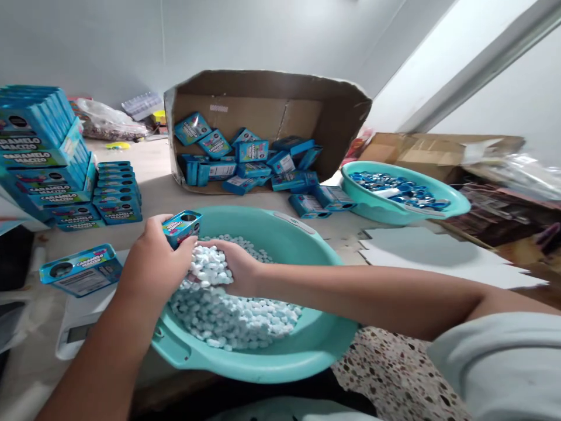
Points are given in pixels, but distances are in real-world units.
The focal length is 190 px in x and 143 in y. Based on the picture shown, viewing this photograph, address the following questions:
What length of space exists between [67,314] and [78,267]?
0.121 m

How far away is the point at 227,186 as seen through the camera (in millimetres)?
551

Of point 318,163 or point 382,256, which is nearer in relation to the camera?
point 382,256

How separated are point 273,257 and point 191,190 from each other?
0.303 m

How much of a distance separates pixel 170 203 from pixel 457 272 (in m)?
0.679

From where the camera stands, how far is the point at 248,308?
30.0cm

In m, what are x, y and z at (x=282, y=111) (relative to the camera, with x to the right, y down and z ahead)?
(-0.001, -0.408, 0.625)

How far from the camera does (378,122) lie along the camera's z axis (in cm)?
173.4

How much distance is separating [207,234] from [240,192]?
0.210 m

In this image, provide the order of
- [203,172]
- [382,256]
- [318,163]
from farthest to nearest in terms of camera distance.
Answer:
[318,163]
[382,256]
[203,172]

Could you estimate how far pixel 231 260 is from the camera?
250 mm

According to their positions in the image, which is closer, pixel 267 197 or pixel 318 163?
pixel 267 197

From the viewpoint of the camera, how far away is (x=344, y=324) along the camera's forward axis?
268 millimetres

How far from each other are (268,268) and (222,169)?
1.425 feet

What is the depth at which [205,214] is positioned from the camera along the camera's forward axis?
1.252 ft

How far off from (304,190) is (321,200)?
8.7 cm

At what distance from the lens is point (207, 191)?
1.766 feet

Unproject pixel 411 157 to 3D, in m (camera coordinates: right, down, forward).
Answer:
(0.668, -0.390, 1.405)

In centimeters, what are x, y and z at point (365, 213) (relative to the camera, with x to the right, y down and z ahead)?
(22.6, 1.1, 68.9)

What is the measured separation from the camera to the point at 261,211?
0.398 meters

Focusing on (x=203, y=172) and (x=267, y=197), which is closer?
(x=203, y=172)

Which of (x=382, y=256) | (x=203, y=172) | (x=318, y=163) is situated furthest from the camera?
(x=318, y=163)

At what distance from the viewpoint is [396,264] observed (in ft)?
1.807
